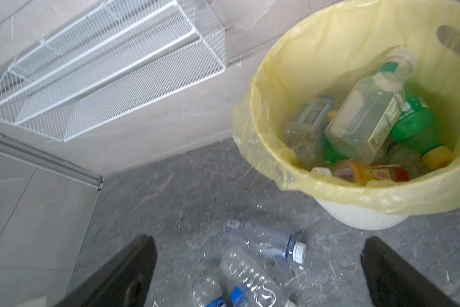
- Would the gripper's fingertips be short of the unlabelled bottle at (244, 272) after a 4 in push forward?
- Yes
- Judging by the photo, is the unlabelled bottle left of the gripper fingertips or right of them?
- Left
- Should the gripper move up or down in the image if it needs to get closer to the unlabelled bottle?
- Down
